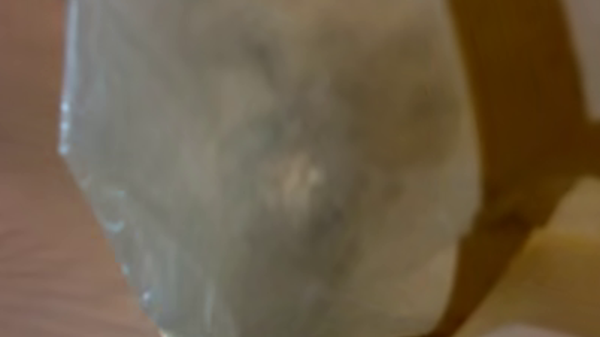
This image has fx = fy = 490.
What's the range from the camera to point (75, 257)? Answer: 0.410m
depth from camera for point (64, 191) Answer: 0.442m
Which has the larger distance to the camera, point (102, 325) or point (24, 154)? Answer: point (24, 154)
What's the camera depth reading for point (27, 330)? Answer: 0.378m
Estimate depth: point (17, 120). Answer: 0.478m
